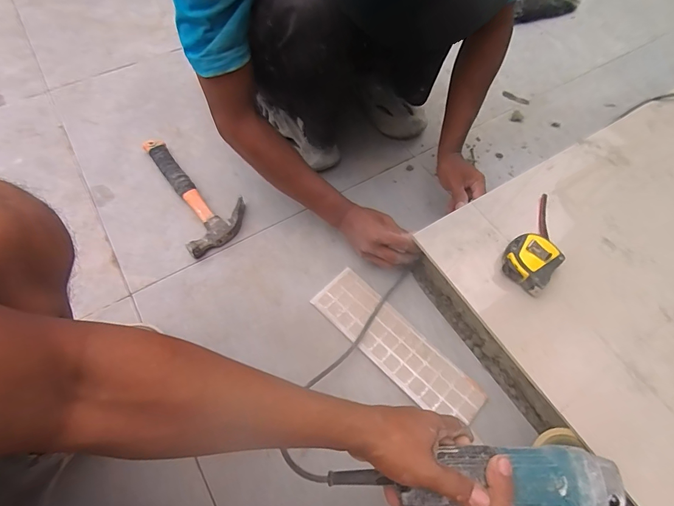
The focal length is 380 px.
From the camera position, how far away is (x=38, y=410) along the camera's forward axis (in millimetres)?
214

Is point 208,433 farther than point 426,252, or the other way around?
point 426,252

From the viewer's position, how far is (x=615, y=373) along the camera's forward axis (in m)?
0.49

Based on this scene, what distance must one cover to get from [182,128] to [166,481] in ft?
2.21

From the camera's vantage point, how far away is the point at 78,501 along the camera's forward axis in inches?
19.09

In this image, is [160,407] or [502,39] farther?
[502,39]

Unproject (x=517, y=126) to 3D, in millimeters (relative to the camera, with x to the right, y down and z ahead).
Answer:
(401, -281, 842)

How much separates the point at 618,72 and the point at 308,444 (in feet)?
3.64

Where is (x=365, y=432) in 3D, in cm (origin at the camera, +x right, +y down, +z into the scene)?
(2.4, 15.5, 32.8)

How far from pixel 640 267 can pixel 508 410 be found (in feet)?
0.96

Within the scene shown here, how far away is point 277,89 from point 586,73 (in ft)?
2.72

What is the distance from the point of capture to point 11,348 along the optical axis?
0.672 feet

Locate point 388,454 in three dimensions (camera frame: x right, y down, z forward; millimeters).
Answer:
(45, 177, 334)

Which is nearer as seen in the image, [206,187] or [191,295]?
[191,295]

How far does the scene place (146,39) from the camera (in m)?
0.96

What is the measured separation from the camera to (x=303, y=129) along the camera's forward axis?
70.0 centimetres

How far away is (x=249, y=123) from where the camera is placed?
1.744ft

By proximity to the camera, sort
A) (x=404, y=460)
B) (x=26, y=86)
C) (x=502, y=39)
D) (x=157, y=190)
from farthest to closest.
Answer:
(x=26, y=86)
(x=157, y=190)
(x=502, y=39)
(x=404, y=460)

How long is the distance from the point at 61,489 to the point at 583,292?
754 mm

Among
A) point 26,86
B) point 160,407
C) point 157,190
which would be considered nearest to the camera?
point 160,407

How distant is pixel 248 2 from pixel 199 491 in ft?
2.01

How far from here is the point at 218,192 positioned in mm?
742

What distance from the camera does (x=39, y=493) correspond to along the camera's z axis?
30.2 cm
